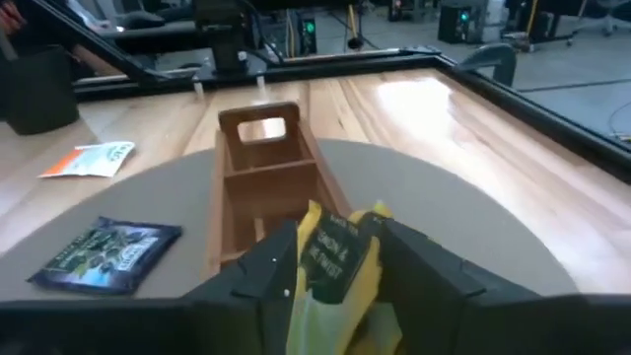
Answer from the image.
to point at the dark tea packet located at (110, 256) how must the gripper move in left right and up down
15.0 centimeters left and 7.1 centimeters down

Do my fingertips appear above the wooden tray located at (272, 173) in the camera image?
no

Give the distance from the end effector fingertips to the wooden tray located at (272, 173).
about 11.2 centimeters

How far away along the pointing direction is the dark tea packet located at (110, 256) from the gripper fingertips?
about 8.9 centimeters

